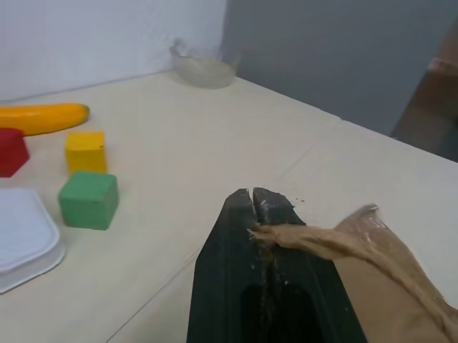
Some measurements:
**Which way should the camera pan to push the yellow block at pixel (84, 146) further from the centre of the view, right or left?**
right

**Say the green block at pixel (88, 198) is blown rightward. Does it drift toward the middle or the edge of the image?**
the middle

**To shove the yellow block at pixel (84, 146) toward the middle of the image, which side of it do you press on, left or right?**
left

